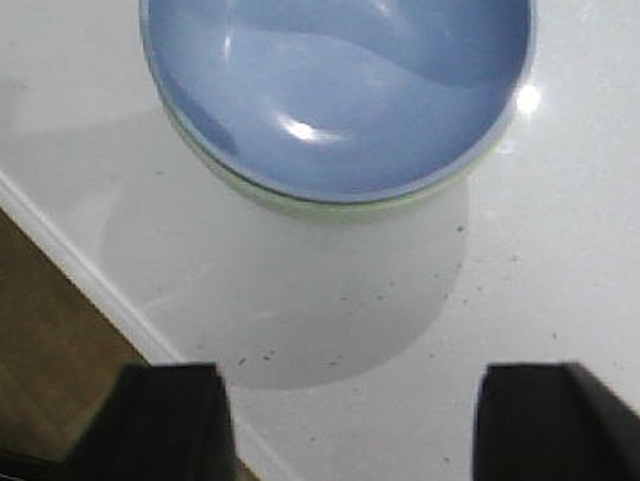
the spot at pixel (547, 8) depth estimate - 0.388 m
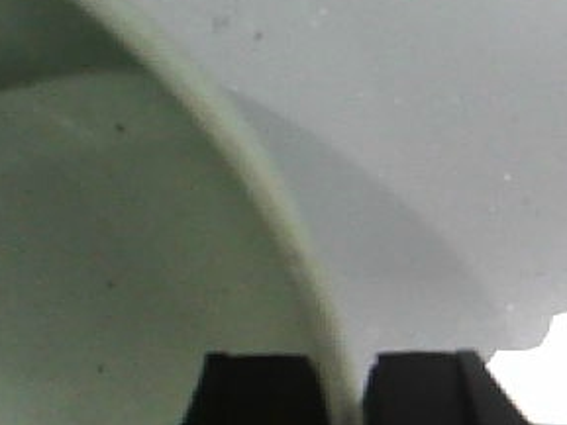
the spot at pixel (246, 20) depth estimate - 0.149 m
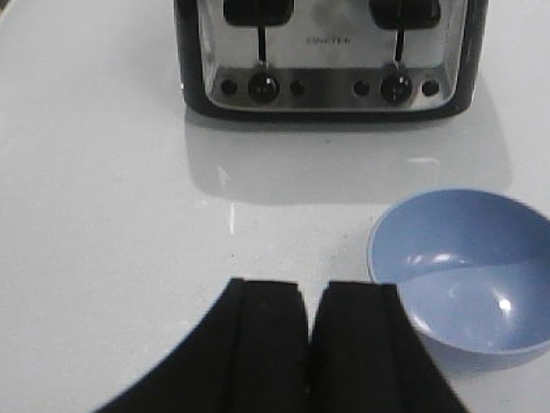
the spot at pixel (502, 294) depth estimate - 0.441 m
